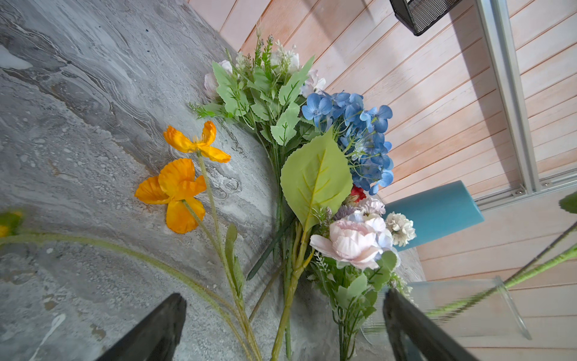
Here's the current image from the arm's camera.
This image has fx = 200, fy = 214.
Query: Looking at this photo, what's the depth of the yellow flower at column 178, row 184?
Result: ~0.191 metres
Query: need distance the spot at column 380, row 60 to the yellow flower at column 178, row 184
Result: ~0.493 metres
Query: Distance from camera: which is greater, the spot at column 380, row 60 or the spot at column 495, row 316?
Result: the spot at column 380, row 60
Query: What distance separates the spot at column 495, row 316 from the spot at column 280, row 17?
Result: ~0.562 metres
Query: Is it the case that the spot at column 105, row 250 lies farther from the camera than the spot at column 274, row 74? Return a boolean.
Result: false
Query: what depth is the spot at column 203, row 197 at
Result: ~0.239 metres
